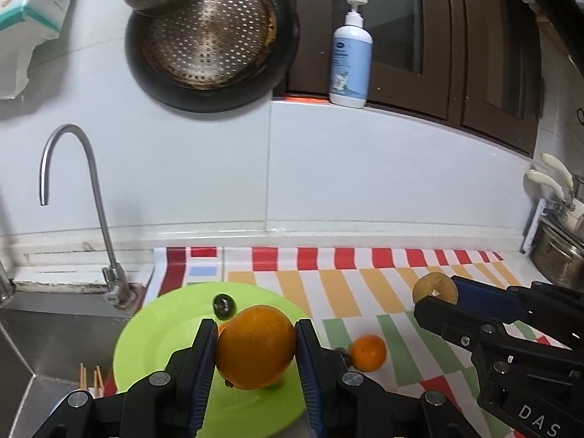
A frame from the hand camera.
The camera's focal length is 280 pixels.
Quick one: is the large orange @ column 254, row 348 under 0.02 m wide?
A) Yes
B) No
B
